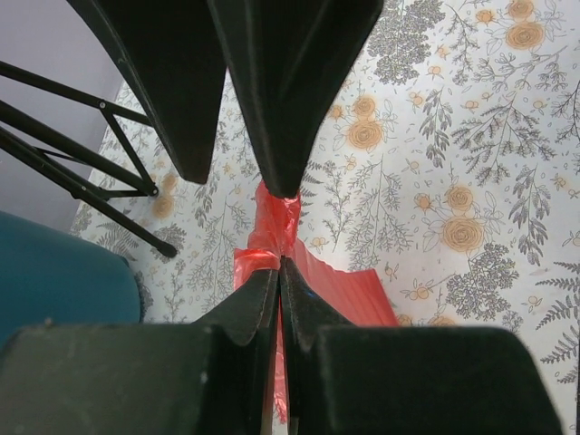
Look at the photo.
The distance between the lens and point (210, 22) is 153 mm.
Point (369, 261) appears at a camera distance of 413 mm.
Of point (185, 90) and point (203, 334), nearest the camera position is point (203, 334).
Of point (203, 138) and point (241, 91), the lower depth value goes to point (241, 91).
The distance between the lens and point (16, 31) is 516 mm.
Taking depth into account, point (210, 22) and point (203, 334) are 156 mm apart.
